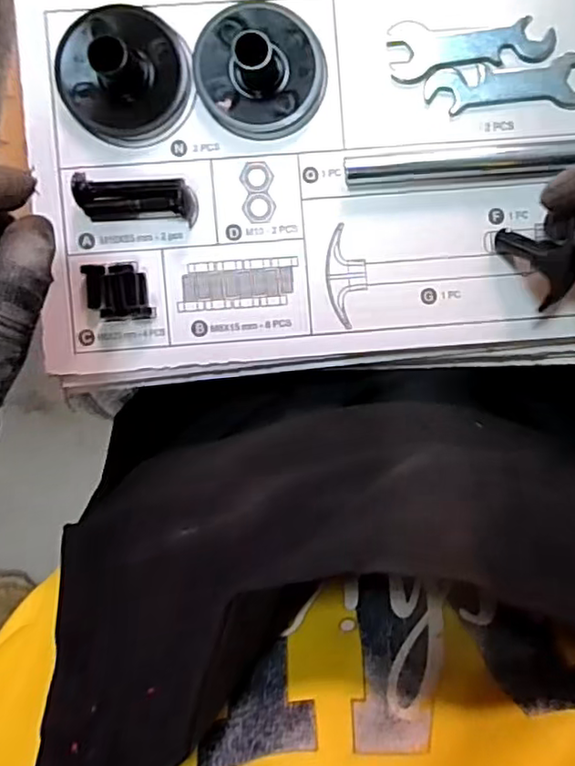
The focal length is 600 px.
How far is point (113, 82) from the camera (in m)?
0.313
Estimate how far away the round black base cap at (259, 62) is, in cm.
32.8
